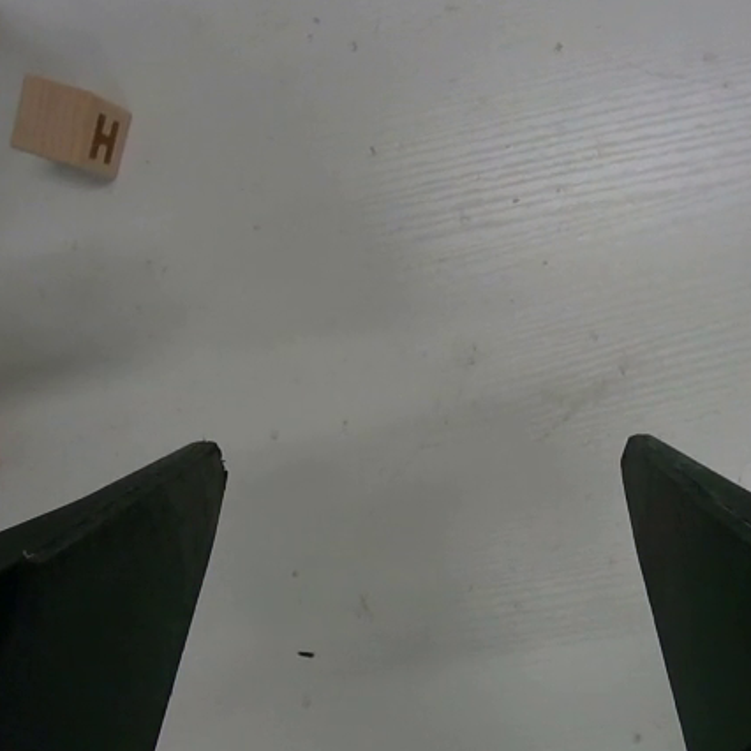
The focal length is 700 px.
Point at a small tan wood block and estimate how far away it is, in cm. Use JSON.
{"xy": [64, 124], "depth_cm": 26.9}
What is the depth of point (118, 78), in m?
0.295
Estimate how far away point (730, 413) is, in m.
0.289
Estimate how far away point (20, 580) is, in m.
0.080
